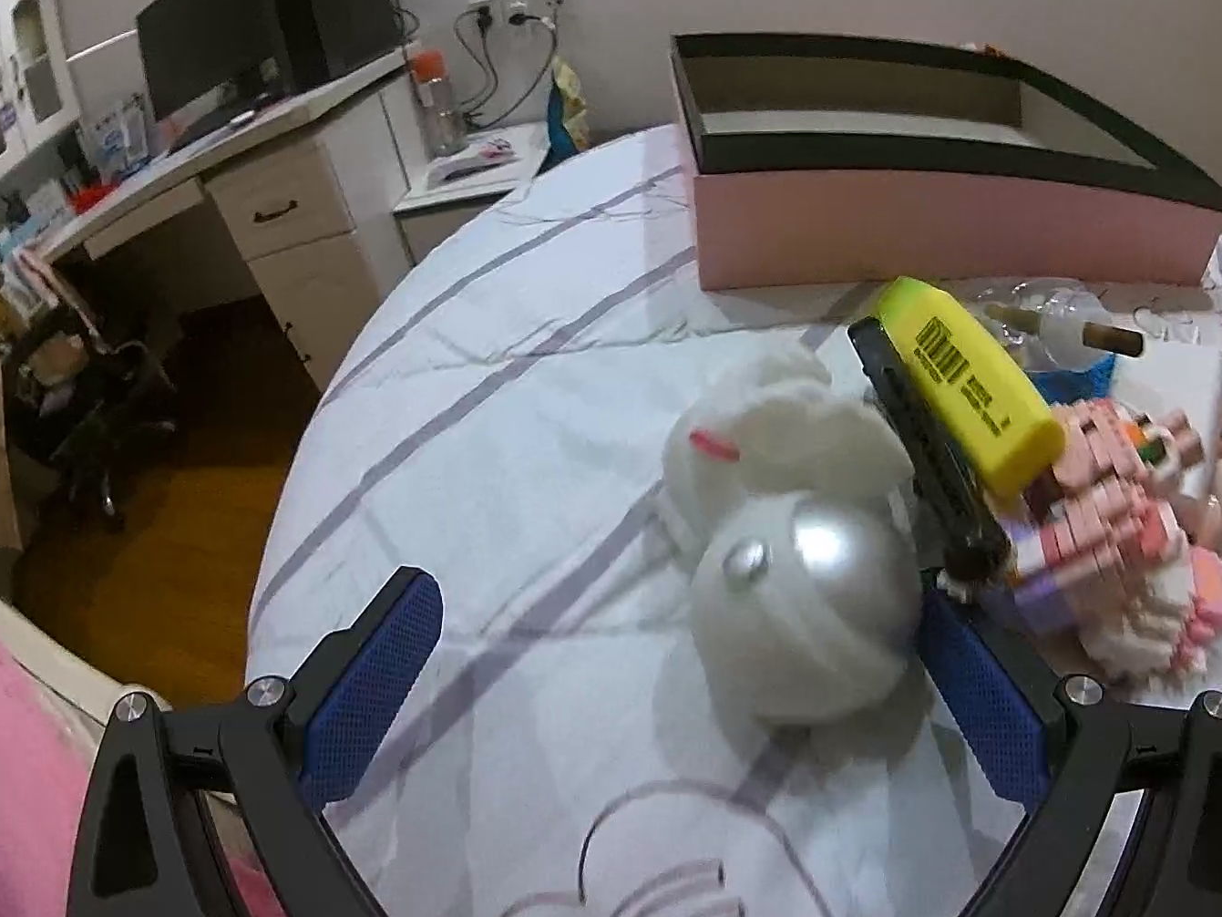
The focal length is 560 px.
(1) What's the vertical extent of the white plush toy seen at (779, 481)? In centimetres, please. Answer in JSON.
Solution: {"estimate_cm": 4.2}
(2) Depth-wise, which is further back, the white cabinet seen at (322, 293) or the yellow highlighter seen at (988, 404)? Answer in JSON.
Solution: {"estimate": "white cabinet"}
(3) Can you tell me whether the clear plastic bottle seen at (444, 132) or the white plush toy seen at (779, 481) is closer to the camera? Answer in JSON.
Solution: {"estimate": "white plush toy"}
